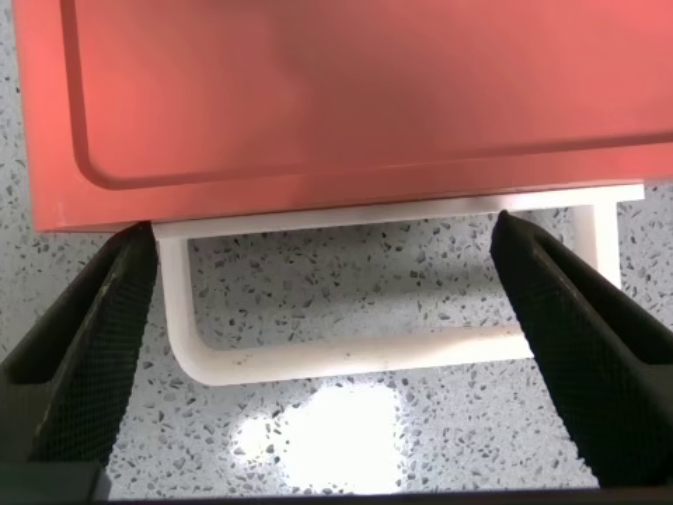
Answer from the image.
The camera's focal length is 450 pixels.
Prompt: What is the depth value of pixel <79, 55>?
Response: 10.7cm

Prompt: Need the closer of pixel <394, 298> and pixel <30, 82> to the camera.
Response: pixel <30, 82>

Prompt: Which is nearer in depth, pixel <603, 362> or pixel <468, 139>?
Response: pixel <603, 362>

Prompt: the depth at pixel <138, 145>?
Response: 10.8cm

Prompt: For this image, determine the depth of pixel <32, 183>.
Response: 10.2cm

